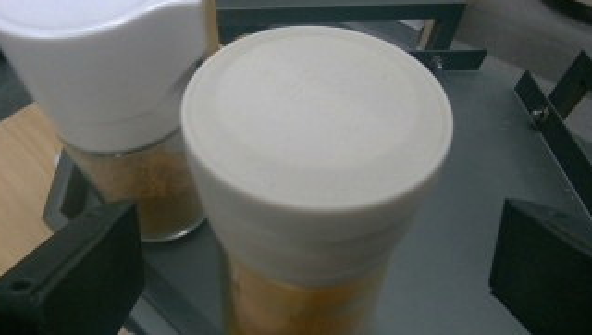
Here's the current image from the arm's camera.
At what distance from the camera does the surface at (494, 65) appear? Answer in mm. I'd estimate 1470 mm.
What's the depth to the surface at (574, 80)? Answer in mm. Maybe 232 mm.
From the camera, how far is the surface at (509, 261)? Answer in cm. About 9 cm from the camera.
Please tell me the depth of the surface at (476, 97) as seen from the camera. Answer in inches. I'd say 11 in.
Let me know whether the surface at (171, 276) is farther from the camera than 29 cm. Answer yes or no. No
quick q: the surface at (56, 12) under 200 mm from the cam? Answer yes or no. Yes
